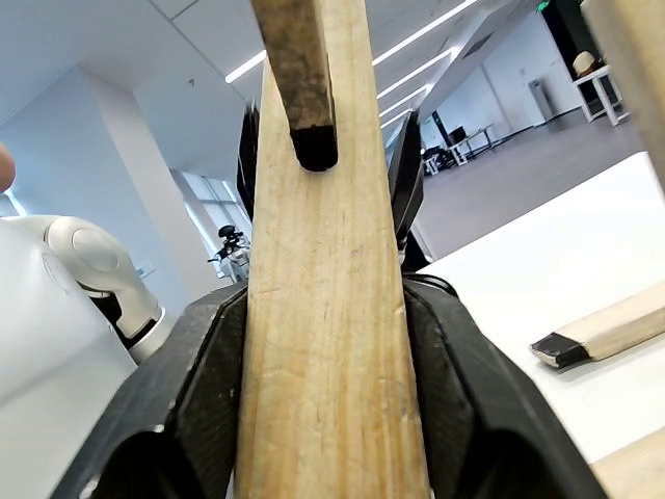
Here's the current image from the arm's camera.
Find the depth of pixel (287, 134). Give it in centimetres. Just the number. 9.9
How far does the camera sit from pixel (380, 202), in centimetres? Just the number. 8.6
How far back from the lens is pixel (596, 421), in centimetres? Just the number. 20.9
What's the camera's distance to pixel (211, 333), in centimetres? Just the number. 6.4
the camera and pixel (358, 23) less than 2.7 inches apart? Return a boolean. false
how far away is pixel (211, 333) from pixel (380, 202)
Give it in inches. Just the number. 2.1
